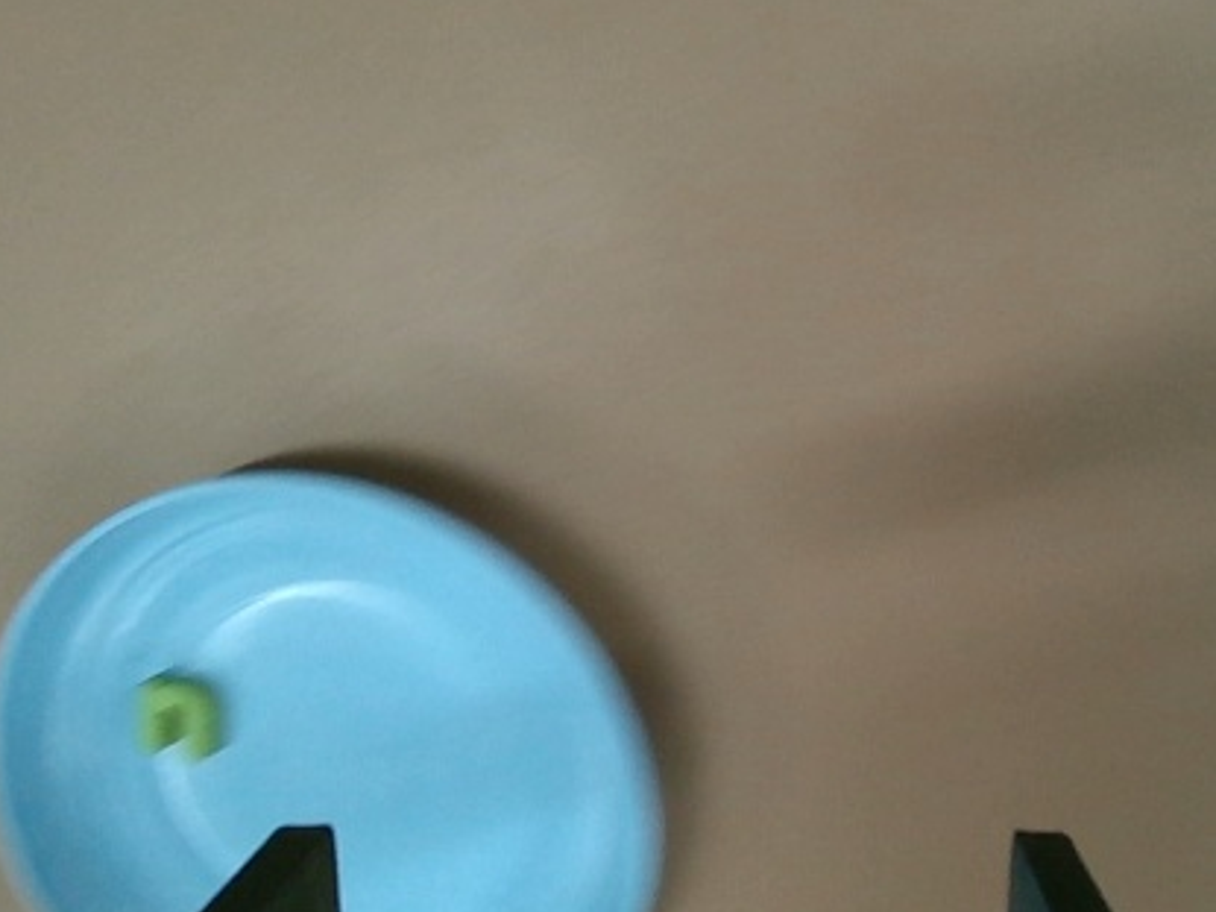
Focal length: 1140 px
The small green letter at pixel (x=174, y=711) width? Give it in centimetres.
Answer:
2.6
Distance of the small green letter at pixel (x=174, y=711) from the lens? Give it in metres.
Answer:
0.343
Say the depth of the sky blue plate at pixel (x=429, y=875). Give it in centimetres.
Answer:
35.0
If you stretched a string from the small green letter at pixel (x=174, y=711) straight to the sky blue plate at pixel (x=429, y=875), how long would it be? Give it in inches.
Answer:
3.6
